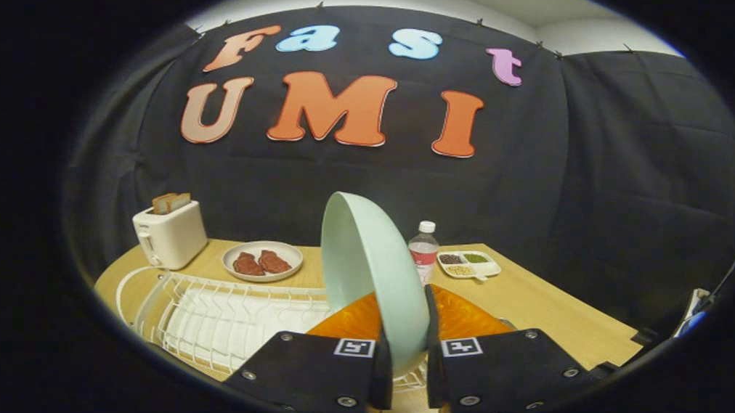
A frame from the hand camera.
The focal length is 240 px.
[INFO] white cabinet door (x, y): Not visible.
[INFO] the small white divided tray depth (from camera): 593 mm.
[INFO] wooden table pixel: (548, 312)
